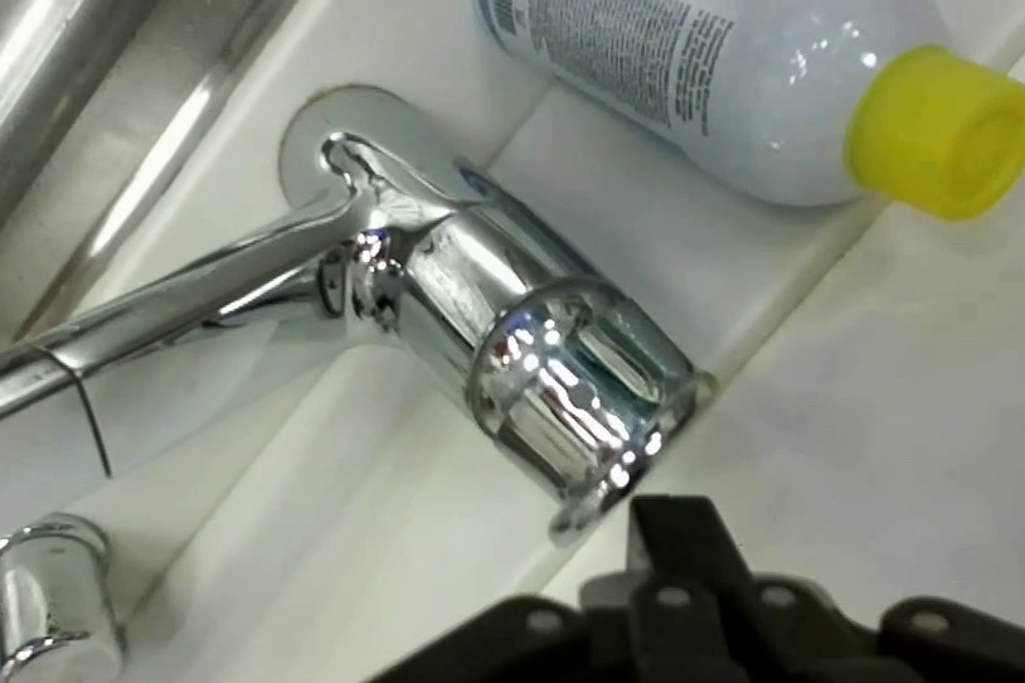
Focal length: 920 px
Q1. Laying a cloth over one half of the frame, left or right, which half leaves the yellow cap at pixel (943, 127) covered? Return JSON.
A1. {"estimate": "right"}

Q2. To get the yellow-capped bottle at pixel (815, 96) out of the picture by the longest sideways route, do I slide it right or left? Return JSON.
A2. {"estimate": "left"}

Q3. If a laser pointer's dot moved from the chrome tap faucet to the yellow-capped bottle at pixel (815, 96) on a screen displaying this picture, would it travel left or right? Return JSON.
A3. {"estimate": "right"}

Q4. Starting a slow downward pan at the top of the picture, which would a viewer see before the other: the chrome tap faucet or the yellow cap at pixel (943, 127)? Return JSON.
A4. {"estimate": "the yellow cap"}

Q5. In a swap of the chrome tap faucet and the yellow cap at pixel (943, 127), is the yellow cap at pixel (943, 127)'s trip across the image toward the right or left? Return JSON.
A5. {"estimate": "left"}

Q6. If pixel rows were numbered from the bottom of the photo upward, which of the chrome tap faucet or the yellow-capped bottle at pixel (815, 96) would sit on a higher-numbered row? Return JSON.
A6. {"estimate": "the yellow-capped bottle"}

